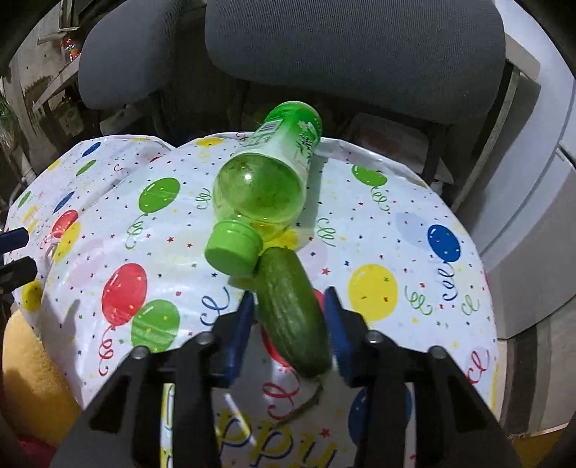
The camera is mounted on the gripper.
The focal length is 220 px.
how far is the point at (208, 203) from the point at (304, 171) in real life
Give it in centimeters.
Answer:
approximately 9.1cm
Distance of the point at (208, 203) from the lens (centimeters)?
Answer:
approximately 18.8cm
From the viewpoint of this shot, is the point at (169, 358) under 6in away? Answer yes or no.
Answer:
yes
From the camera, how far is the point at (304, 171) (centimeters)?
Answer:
approximately 15.0cm
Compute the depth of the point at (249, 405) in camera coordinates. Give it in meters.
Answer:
approximately 0.092m
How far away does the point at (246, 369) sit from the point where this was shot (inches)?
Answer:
approximately 4.2in
